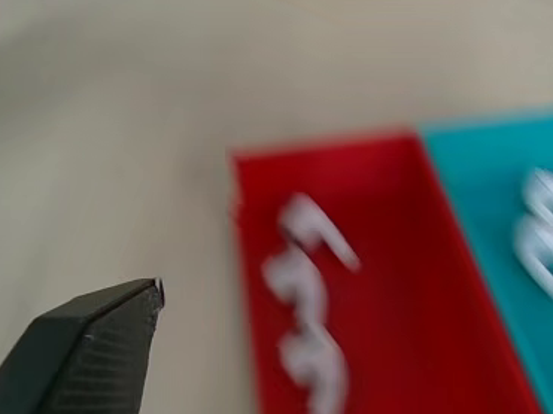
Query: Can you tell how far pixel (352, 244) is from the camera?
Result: 23.9 centimeters
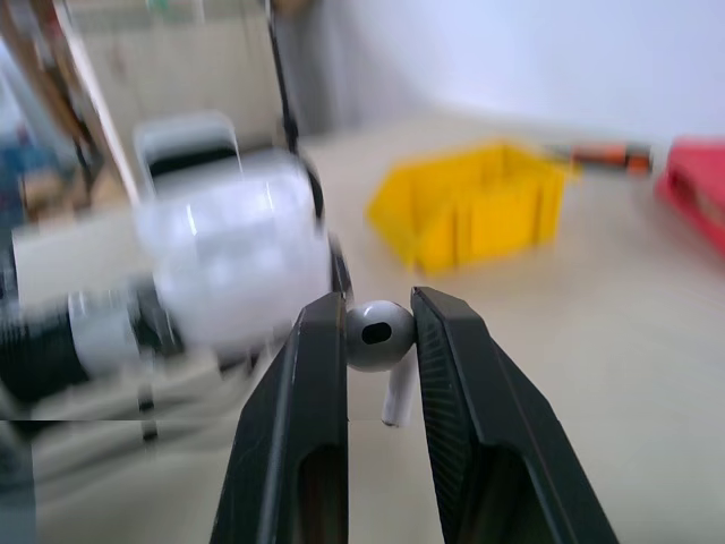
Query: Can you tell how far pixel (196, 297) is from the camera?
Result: 12.8 centimeters
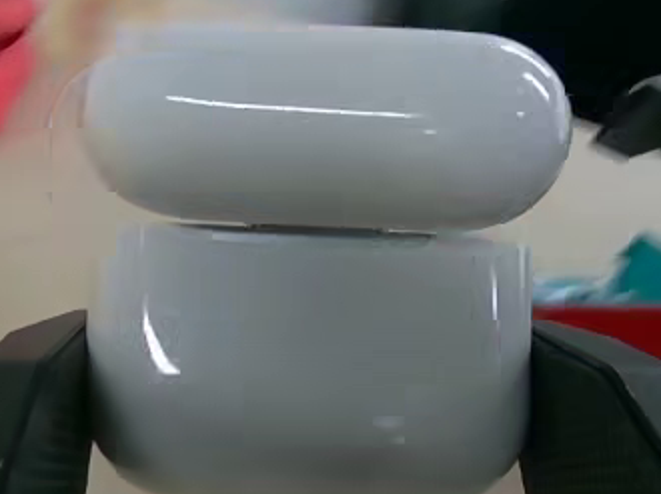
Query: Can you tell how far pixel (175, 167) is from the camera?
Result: 8.1 centimeters
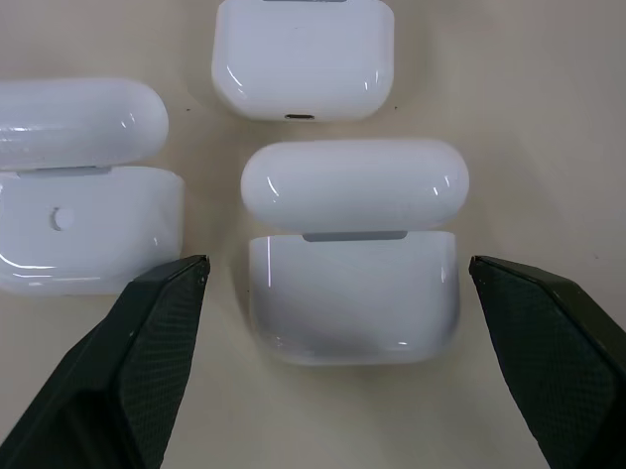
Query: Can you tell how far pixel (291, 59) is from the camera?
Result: 10.5 centimeters
